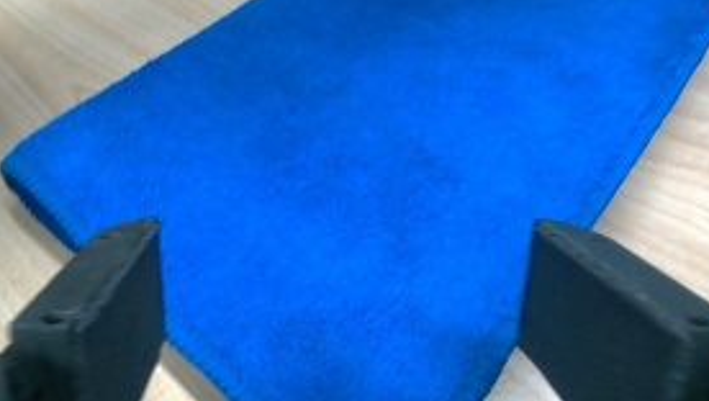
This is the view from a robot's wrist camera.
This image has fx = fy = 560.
Seen from the camera, which is farther off, the towel seen at column 394, row 181 or the spot at pixel column 68, row 389?
Answer:
towel seen at column 394, row 181
When you look at this picture and think about how far things are from the camera, which would you say is nearer, the spot at pixel column 551, row 181 or the spot at pixel column 183, row 26?
Answer:
spot at pixel column 551, row 181
The spot at pixel column 658, row 368 closer than the spot at pixel column 687, row 253? Return a boolean.
Answer:
true
Estimate depth: the spot at pixel column 104, row 96. Give it in centimeters. Leave out the unit.
Answer:
18.7
Find the depth of the spot at pixel column 556, row 286. Give it in centimeters. Leave out the unit.
Answer:
9.1
Based on this photo, what's the distance between the towel seen at column 394, row 181 and the spot at pixel column 104, row 96 (centimeters)? Leave out the unit.
Answer:
10.5
Estimate the distance that separates the spot at pixel column 658, row 368 and the spot at pixel column 183, row 26. Give it in centimeters. Leave out the unit.
Answer:
21.6
